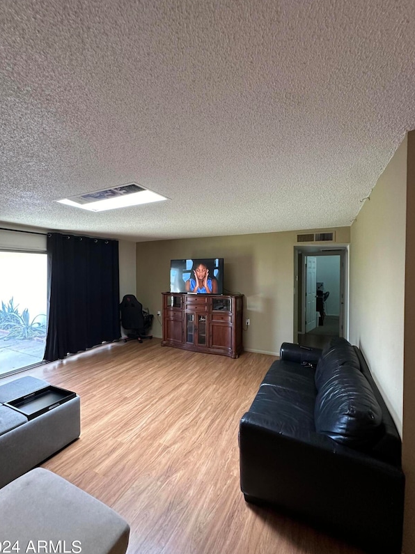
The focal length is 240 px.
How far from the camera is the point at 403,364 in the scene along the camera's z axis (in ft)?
4.03

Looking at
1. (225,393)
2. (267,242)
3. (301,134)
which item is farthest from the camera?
(267,242)

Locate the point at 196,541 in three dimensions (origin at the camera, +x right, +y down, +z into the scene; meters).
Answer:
(-0.06, 1.53, 1.38)

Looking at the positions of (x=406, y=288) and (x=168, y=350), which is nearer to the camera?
(x=406, y=288)

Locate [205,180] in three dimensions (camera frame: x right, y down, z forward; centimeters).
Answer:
(-2, -76, 187)

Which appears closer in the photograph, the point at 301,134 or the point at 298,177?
the point at 301,134

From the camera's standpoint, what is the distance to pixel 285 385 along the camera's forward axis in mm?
2340

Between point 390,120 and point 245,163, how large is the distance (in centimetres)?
76

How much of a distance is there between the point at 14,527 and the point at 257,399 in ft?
5.45

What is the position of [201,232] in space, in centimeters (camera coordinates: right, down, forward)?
(-12, -83, 446)

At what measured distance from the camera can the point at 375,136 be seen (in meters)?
1.28

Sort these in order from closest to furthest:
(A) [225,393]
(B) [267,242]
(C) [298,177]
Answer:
(C) [298,177], (A) [225,393], (B) [267,242]

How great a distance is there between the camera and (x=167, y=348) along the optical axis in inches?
194

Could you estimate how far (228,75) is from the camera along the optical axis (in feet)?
2.81

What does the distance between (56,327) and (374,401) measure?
449 centimetres

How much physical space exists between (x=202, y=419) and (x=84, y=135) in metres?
2.65

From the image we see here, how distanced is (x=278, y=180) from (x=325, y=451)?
183cm

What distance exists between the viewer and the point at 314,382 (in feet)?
8.11

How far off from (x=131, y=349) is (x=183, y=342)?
3.51 feet

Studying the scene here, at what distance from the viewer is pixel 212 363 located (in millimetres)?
4122

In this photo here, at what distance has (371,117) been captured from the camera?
1.12m

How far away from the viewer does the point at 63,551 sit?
3.21ft

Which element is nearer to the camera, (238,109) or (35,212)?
(238,109)
